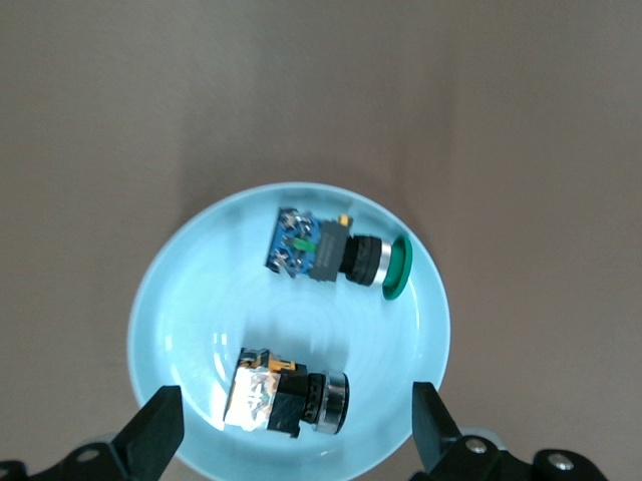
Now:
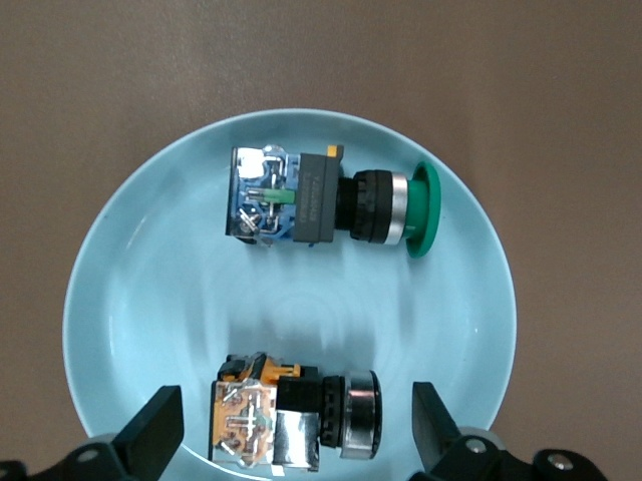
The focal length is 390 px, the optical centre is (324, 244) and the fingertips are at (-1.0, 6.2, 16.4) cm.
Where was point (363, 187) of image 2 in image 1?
[362, 249]
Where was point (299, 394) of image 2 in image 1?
[293, 383]
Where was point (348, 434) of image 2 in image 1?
[323, 415]
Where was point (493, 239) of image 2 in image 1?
[441, 295]
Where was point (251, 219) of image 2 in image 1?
[283, 259]
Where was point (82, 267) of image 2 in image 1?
[155, 273]
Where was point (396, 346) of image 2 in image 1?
[363, 357]
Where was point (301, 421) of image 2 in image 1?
[292, 401]
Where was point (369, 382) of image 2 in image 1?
[342, 381]
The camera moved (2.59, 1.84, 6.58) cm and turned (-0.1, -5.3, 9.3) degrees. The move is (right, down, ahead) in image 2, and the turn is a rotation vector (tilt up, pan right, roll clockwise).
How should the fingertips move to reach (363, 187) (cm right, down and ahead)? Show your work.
In image 1: (362, 249)
Lens distortion: small
Corrected for the turn = (362, 249) rotated by (0.1, 5.3, -9.3) degrees = (399, 239)
Shift in y = 239 - 187 = 52 px
Pixels from centre = 239 - 244 = -5 px
Depth = (focal length * move down - pixels from centre * move ahead) / shift = (390 * 1.84 - (-5) * 6.58) / 52 = (717.6 - (-32.9)) / 52 = 750.5 / 52 = 14.4 cm
Right of the camera = (x - centre x) * depth / focal length = (363 - 324) * 14.4 / 390 = 1.4 cm
Down from the camera = (y - centre y) * depth / focal length = (187 - 244) * 14.4 / 390 = -2.1 cm
From the fingertips = (right, down, depth) - fingertips = (1.4, -2.1, 14.4) - (-1.0, 6.2, 16.4) = (2.4, -8.3, -2.0) cm
Would the fingertips close on that exact spot? no
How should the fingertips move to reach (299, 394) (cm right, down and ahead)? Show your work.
In image 1: (293, 383)
Lens distortion: small
Corrected for the turn = (293, 383) rotated by (0.1, 5.3, -9.3) degrees = (352, 382)
Shift in x = 352 - 299 = 53 px
Pixels from centre = 352 - 324 = 28 px
Depth = (focal length * move right - pixels from centre * move ahead) / shift = (390 * 2.59 - 28 * 6.58) / 53 = (1010.1 - 184.24) / 53 = 825.86 / 53 = 15.6 cm
Right of the camera = (x - centre x) * depth / focal length = (299 - 324) * 15.6 / 390 = -1.0 cm
Down from the camera = (y - centre y) * depth / focal length = (394 - 244) * 15.6 / 390 = 6.0 cm
From the fingertips = (right, down, depth) - fingertips = (-1.0, 6.0, 15.6) - (-1.0, 6.2, 16.4) = (0.0, -0.2, -0.8) cm
Would the fingertips close on that exact spot? yes
